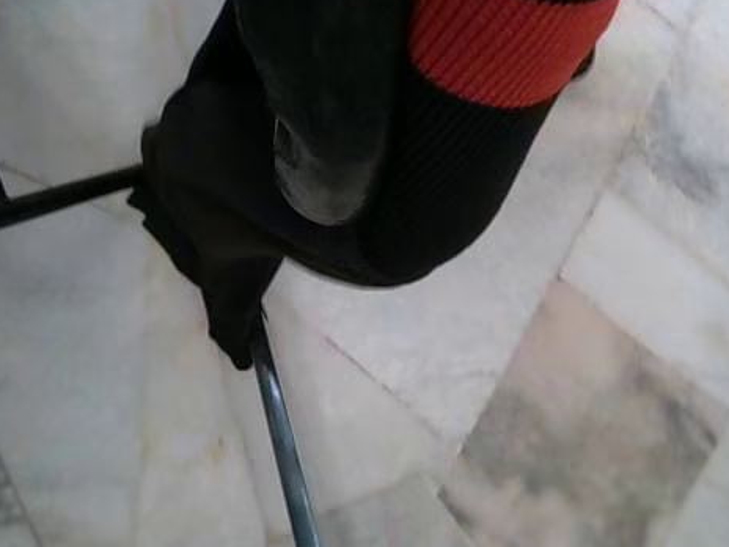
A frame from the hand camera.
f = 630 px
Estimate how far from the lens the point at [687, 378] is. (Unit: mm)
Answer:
744 millimeters.
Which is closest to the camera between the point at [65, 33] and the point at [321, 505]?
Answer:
The point at [65, 33].
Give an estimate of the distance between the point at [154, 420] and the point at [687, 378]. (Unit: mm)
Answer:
607 millimeters.
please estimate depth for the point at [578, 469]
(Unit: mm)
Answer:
748 millimeters.
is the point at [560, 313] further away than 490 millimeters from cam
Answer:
Yep.
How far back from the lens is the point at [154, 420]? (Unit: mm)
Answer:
661 millimeters.
